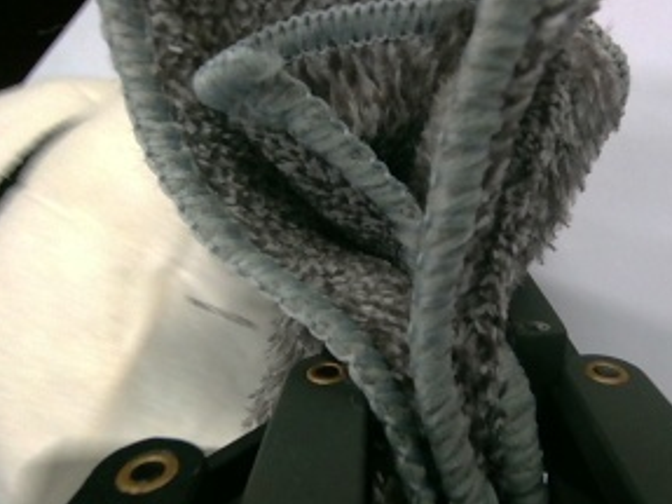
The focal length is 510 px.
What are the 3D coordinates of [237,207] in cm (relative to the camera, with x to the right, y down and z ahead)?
(-1.4, -0.7, 7.8)

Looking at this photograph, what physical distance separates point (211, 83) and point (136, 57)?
0.044ft

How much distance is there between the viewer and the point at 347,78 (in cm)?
7.6

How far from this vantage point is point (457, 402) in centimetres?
6.7

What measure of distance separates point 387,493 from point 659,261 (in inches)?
5.23

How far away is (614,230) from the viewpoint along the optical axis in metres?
0.165

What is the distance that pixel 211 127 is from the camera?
0.078 meters

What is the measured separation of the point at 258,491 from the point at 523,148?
57mm

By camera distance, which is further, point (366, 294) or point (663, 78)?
point (663, 78)

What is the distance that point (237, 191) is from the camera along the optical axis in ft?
0.258

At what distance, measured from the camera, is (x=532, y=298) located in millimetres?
85

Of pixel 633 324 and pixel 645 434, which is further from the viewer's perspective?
pixel 633 324

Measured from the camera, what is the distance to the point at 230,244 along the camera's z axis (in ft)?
0.247

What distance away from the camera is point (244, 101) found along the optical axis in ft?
0.243

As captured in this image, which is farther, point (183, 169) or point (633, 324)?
point (633, 324)

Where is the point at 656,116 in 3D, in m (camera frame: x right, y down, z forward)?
(0.117, -0.050, 0.174)
